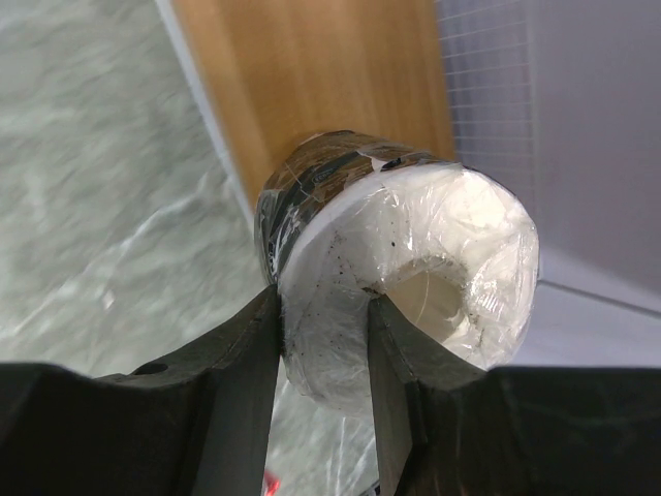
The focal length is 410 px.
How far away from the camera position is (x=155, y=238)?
0.742ft

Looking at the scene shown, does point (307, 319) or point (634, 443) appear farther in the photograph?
point (307, 319)

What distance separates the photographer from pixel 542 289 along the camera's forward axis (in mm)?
354

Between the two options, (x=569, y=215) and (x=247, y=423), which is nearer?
(x=247, y=423)

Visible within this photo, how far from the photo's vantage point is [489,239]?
14.4 cm

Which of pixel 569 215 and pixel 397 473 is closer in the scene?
pixel 397 473

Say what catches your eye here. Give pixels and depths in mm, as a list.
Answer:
- gripped roll (435, 258): 139 mm
- wooden board (310, 93): 252 mm

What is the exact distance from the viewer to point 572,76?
26.4cm

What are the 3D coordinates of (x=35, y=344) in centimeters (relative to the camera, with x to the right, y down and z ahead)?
(-15.2, 5.0, 20.2)

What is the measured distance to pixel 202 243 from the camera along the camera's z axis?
244 millimetres

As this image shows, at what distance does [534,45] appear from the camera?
0.271 m

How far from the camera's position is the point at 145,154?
0.214 m

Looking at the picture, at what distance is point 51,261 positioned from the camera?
198mm

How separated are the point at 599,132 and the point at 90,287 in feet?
1.063

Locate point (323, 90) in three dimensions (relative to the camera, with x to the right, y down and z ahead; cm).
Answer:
(-0.9, -9.8, 25.7)

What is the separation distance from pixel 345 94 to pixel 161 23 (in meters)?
0.115

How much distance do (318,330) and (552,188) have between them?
0.254 m

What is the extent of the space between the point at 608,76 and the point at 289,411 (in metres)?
0.319
